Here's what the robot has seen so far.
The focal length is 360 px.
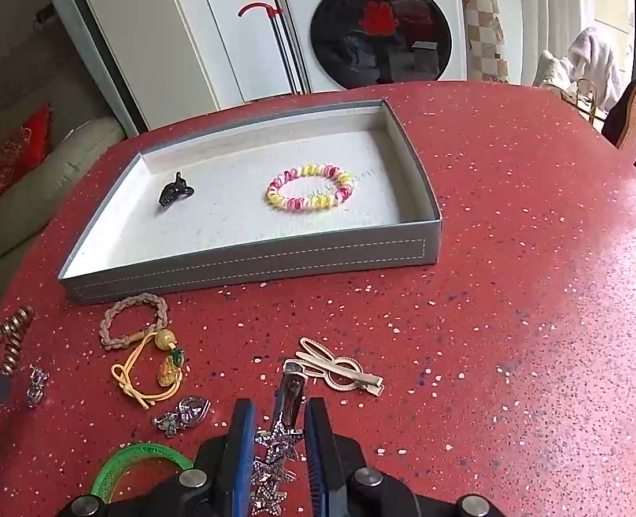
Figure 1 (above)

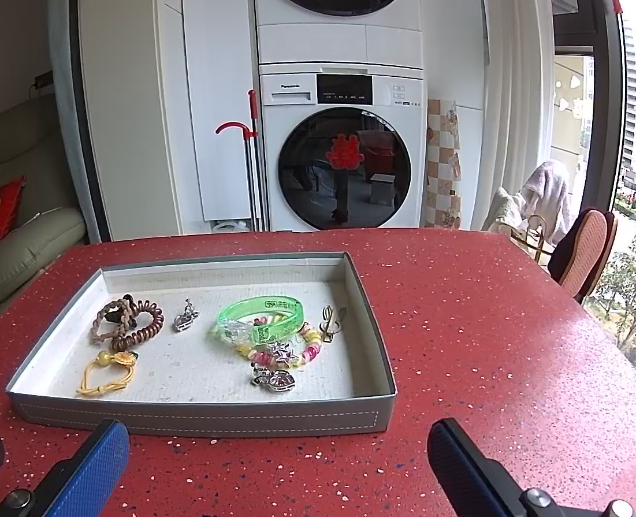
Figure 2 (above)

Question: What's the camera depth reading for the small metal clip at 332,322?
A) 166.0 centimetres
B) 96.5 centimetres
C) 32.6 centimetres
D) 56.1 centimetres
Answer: C) 32.6 centimetres

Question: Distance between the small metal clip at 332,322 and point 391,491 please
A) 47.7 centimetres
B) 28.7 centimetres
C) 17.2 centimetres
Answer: C) 17.2 centimetres

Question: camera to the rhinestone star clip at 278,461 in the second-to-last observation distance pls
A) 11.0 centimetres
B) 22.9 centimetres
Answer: A) 11.0 centimetres

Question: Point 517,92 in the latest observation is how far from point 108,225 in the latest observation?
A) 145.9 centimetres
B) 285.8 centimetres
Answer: A) 145.9 centimetres

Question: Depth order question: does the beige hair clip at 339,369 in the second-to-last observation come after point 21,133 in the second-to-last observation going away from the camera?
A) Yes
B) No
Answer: B) No

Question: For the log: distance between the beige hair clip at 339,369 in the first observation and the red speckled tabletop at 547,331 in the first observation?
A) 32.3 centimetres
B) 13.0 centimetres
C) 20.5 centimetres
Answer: B) 13.0 centimetres

